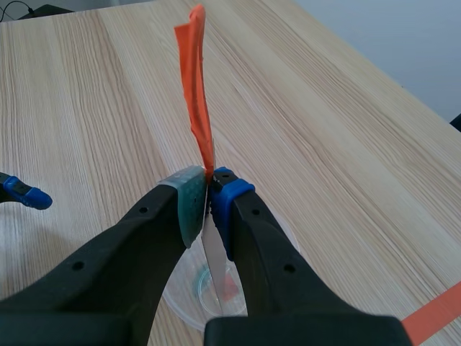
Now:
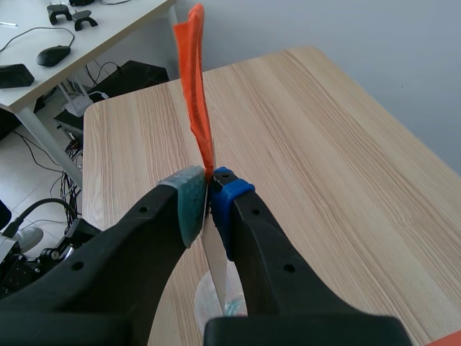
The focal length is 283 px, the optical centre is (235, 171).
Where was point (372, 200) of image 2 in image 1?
[359, 140]
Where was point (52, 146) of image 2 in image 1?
out of view
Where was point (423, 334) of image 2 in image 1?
[436, 280]
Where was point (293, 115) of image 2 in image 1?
[260, 52]
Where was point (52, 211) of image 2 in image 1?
out of view
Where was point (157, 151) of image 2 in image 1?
[86, 85]
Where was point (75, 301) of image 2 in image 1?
on the gripper
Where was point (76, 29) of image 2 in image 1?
out of view
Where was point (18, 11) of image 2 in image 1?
out of view
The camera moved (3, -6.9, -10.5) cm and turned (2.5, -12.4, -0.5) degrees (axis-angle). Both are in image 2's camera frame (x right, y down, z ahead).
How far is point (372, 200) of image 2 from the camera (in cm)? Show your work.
Match in image 1: (359, 140)
Lens distortion: small
Without the rotation = (359, 140) rotated by (-2.5, 12.4, 0.5) degrees = (441, 151)
Shift in x = 441 − 372 = 69 px
Pixels from centre = 441 − 235 = 206 px
Depth = (focal length × move right − pixels from centre × move ahead) / shift = (283 × 3 − 206 × (-10.5)) / 69 = (849 − (-2163)) / 69 = 3012 / 69 = 43.7 cm
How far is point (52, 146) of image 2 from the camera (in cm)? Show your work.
Match in image 1: out of view, so can't triangulate
Depth by eye ≈ 87.6 cm
